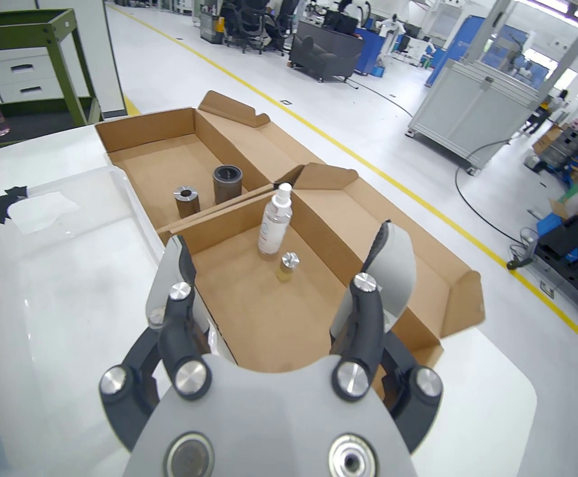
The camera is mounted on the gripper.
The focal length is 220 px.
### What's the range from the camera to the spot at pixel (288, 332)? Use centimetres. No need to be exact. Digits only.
30

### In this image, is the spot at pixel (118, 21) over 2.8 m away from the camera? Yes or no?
yes

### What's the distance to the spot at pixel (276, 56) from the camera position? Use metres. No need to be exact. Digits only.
3.88

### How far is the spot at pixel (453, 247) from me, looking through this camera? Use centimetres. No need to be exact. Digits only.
144

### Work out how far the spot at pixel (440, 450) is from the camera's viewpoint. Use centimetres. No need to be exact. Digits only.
24

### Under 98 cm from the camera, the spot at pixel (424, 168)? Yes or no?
no

